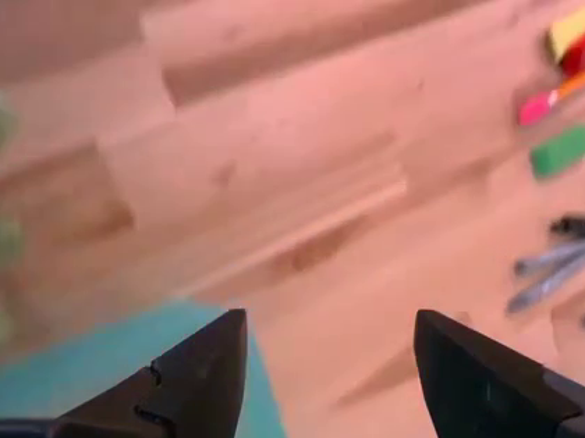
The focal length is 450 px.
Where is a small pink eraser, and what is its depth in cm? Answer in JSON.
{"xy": [535, 110], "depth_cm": 29.2}
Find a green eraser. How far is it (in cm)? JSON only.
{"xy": [563, 150], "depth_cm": 31.6}
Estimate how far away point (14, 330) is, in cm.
21.0
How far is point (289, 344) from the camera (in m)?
0.263
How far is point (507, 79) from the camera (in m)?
0.289
